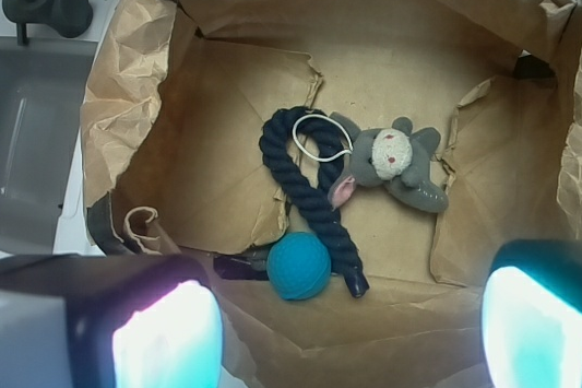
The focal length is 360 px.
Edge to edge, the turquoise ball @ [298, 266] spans 3.8 centimetres.
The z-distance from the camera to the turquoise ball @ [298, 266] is 21.1 centimetres.
